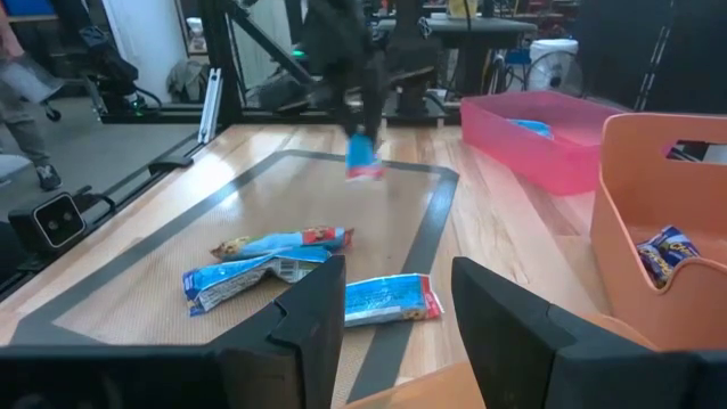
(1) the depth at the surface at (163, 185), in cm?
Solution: 52.0
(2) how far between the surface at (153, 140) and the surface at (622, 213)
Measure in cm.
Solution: 78.1
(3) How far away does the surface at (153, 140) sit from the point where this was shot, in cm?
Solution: 72.3
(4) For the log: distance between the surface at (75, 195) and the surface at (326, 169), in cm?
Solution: 30.6
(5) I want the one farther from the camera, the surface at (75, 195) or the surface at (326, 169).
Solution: surface at (326, 169)
